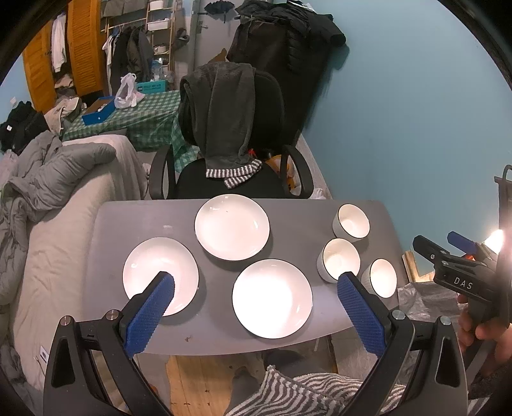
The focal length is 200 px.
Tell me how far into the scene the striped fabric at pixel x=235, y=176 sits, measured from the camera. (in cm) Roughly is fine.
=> Around 83 cm.
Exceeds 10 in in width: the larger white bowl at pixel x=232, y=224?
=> no
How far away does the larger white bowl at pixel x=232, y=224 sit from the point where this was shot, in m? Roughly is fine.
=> The depth is 0.46 m.
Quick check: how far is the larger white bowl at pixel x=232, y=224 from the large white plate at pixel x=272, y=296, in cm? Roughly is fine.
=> The distance is about 19 cm.
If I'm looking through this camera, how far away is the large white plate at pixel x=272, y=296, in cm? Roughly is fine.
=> 39 cm from the camera.
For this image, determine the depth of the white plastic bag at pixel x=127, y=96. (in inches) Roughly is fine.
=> About 46 in from the camera.
